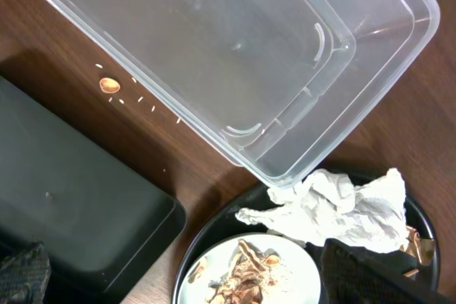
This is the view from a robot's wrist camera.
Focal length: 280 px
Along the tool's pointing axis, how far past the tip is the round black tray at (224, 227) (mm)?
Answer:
202 millimeters more.
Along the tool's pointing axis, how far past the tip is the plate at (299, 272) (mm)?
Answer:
189 millimeters more.
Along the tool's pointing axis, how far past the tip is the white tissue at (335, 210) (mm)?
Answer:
188 millimeters more.
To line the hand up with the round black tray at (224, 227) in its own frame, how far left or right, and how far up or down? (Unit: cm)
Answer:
You'd move 4.6 centimeters right and 15.9 centimeters down.
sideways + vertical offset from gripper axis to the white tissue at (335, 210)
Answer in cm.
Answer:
The gripper should go 16.9 centimeters right and 12.3 centimeters down.
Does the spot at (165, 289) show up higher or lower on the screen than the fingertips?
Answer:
In the shot, the spot at (165, 289) appears lower than the fingertips.
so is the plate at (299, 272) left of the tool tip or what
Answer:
no
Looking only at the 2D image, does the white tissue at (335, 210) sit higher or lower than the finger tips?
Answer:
The white tissue at (335, 210) is higher in the 2D image.
